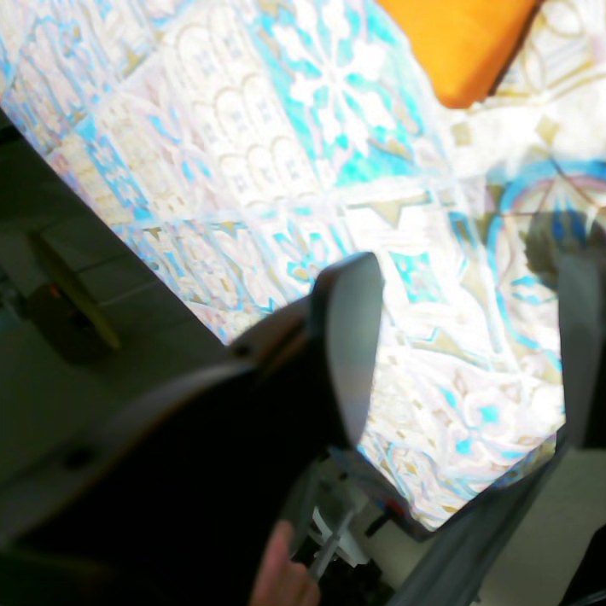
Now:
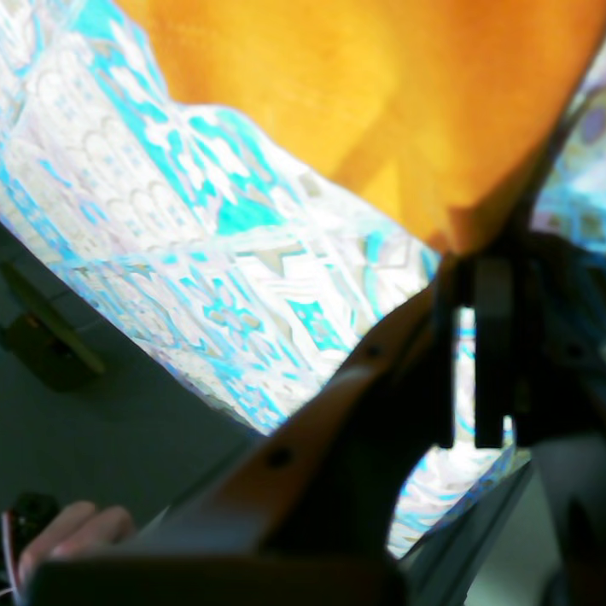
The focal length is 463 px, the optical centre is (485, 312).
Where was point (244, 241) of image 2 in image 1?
[363, 193]
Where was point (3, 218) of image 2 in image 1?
[70, 177]
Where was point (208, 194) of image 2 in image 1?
[339, 147]
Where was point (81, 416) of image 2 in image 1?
[92, 391]
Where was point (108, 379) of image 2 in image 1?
[122, 356]
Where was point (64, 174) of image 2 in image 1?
[175, 130]
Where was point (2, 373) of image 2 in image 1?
[20, 341]
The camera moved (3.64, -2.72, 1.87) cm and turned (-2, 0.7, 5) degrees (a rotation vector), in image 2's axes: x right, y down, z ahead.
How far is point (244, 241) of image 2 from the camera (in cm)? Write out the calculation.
In image 1: (363, 193)
Lens distortion: small
Without the rotation = (363, 193) rotated by (2, -0.7, -5) degrees = (345, 187)
Disparity in x = 345 - 244 = 101 px
Pixels from centre = 345 - 485 = -140 px
Depth = (focal length * move right - pixels from centre * move ahead) / disparity = (463 * 3.64 - (-140) * 1.87) / 101 = (1685.32 - (-261.8)) / 101 = 1947.12 / 101 = 19.3 cm
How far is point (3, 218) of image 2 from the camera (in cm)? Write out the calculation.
In image 1: (70, 177)
Lens distortion: too large to triangulate
Depth: about 50.4 cm
